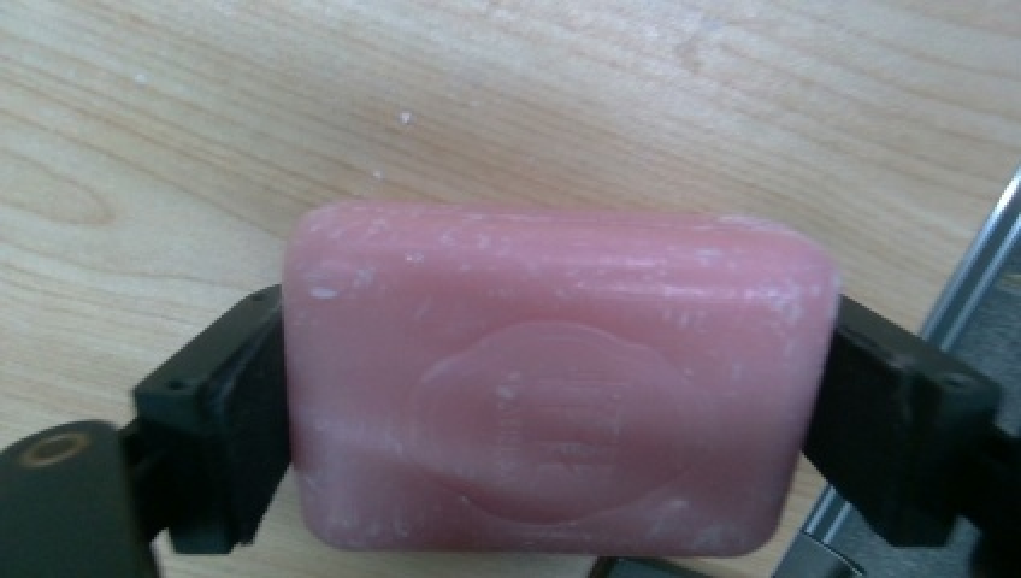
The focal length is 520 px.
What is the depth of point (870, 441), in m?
0.07
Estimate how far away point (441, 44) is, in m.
0.08
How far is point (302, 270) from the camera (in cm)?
6.6
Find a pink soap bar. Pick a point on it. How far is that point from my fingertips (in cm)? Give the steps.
Where the fingertips would meet: at (550, 329), depth ~ 11.2 cm
Pink soap bar: at (555, 362), depth ~ 6.7 cm
Forward = object depth - fingertip depth = 6.7 - 11.2 = -4.5 cm
Right of the fingertips ~ -0.3 cm
Down from the fingertips ~ 0.1 cm
Distance = sqrt(forward**2 + right**2 + down**2) = sqrt((-4.5)**2 + (-0.3)**2 + 0.1**2) = 4.5 cm
